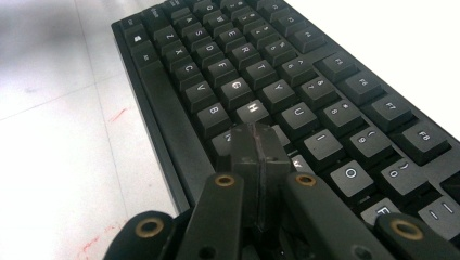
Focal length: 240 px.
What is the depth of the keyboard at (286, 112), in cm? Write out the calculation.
Physical span ≈ 16.7 cm
Edges: (135, 94), (446, 132)
Apparent span = √((446 − 135)² + (132 − 94)²) = 313 px
Distance = focal length × physical span ÷ apparent span = 240 × 16.7 ÷ 313 = 12.8 cm
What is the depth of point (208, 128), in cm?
12.3
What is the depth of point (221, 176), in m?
0.071
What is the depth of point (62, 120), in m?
0.159
